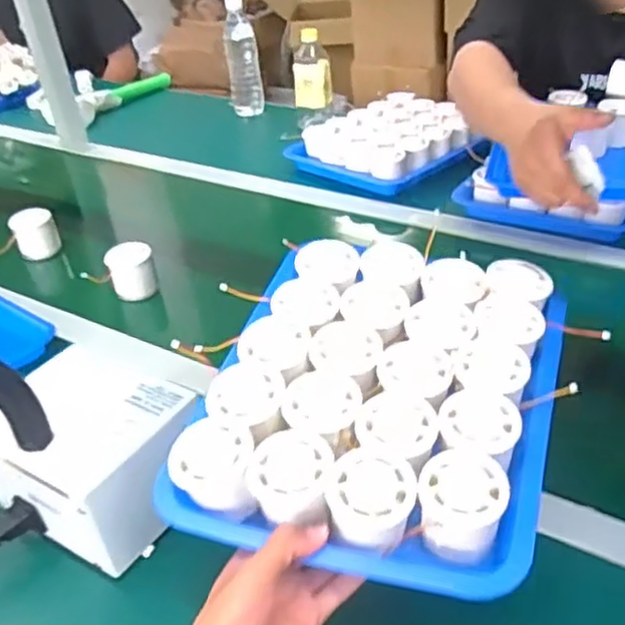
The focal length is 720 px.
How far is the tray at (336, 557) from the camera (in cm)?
56.4
